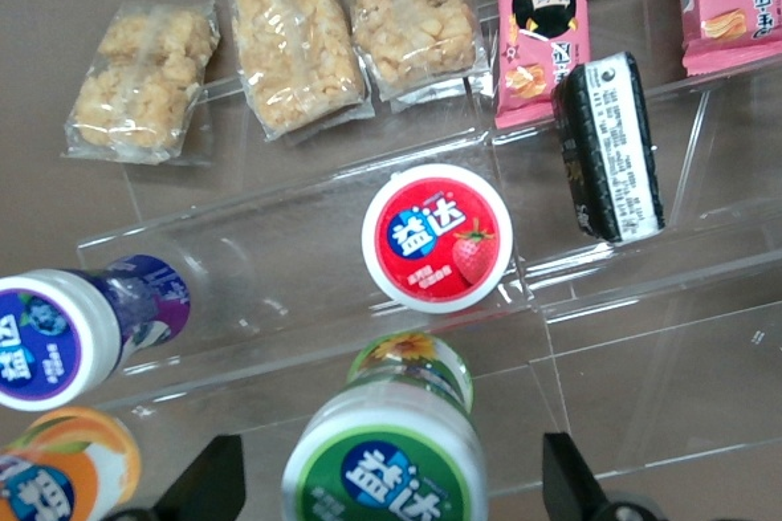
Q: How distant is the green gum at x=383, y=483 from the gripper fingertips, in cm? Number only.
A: 2.6
